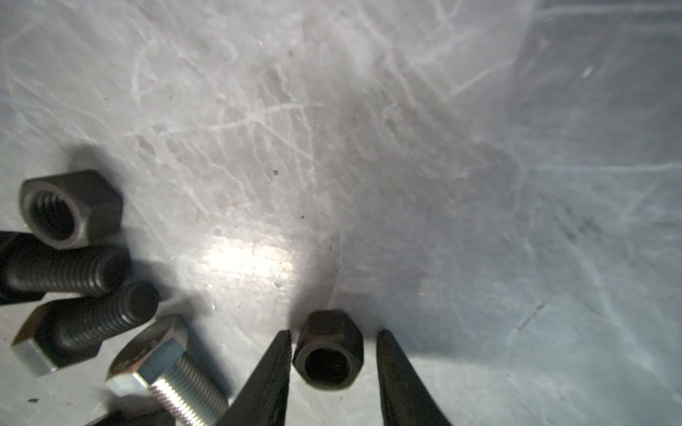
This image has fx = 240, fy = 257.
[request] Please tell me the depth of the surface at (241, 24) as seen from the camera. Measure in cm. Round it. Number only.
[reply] 7
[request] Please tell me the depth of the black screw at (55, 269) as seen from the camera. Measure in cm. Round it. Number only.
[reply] 8
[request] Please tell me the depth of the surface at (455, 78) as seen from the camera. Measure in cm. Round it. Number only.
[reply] 7
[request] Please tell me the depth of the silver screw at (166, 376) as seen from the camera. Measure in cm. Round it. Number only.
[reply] 9
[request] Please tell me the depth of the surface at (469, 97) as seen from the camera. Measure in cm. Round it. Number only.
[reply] 7
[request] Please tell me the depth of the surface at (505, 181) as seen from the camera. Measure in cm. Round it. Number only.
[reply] 8
